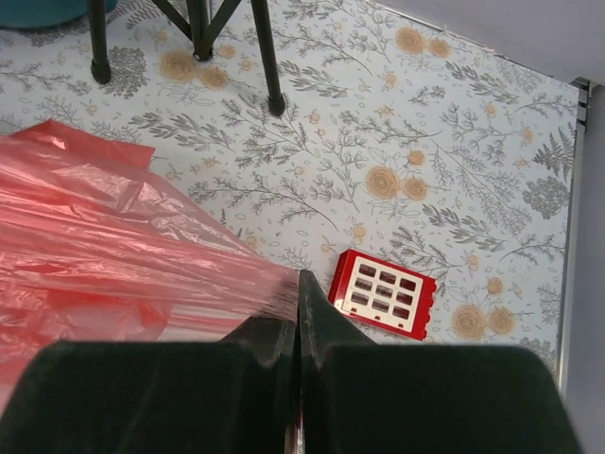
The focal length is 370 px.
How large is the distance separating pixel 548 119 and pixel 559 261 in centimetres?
19.1

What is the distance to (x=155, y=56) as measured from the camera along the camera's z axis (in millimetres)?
407

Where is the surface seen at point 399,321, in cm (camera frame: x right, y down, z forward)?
(9.3, 8.7, 35.8)

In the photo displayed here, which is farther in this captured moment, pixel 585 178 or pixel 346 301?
pixel 585 178

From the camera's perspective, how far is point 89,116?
1.245ft

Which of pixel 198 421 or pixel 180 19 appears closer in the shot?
pixel 198 421

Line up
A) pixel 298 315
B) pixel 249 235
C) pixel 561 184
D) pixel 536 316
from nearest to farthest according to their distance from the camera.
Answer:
1. pixel 298 315
2. pixel 249 235
3. pixel 536 316
4. pixel 561 184

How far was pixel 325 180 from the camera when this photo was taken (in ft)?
1.352

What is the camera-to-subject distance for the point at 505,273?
428mm

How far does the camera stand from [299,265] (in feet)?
1.267

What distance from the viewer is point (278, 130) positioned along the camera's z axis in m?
0.415

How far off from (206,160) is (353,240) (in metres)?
0.178

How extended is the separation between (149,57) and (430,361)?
0.461 metres

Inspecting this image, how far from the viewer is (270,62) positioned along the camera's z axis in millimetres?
347

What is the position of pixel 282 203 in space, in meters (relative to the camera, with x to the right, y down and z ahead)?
(-0.022, -0.029, 0.397)

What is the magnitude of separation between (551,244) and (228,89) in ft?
1.396

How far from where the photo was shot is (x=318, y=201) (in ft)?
1.328

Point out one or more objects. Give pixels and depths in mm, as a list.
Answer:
- red square toy [382,294]: 365 mm
